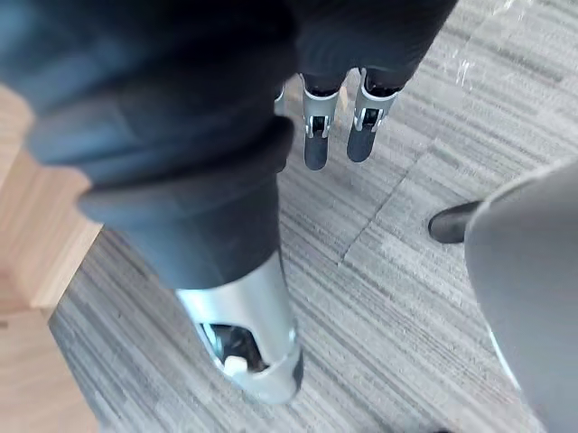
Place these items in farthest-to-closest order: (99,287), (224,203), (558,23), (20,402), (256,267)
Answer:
(99,287), (20,402), (558,23), (256,267), (224,203)

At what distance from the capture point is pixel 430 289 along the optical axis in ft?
1.712

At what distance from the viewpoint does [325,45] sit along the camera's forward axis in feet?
0.202

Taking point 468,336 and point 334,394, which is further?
point 334,394

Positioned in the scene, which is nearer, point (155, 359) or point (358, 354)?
point (358, 354)

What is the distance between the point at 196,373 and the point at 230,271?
0.738 metres

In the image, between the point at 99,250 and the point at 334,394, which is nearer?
the point at 334,394

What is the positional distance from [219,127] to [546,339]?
0.434 feet

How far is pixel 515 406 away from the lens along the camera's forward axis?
46.7 cm

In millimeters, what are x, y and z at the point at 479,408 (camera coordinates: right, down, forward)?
(353, 324, 486)

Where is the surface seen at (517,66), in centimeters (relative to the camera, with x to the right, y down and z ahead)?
(42.8, -29.2, 49.1)

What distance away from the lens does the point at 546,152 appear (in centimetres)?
47.2

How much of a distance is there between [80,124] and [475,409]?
2.223 feet

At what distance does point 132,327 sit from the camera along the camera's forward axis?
29.92 inches

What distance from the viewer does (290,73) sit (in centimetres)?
6.3

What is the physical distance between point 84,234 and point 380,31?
918 millimetres

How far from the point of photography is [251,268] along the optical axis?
0.233ft

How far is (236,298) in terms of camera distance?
0.069 meters

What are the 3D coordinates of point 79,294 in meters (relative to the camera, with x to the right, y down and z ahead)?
(-0.615, 0.207, 0.839)

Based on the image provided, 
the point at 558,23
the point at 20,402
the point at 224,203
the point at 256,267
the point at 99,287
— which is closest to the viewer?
the point at 224,203

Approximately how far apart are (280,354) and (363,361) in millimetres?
550

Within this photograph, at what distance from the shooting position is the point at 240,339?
0.071 meters

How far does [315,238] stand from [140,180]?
565 millimetres
